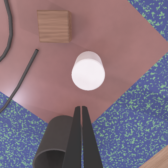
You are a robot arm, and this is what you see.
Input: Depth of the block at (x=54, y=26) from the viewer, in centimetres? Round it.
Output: ~21cm
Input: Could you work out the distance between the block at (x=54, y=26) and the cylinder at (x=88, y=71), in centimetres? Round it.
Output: ~8cm
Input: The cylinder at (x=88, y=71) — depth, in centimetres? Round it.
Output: ~21cm
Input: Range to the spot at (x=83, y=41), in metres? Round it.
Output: ~0.26m
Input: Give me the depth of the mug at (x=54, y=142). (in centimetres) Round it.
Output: ~24cm
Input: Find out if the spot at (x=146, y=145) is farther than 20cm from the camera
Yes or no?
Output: Yes
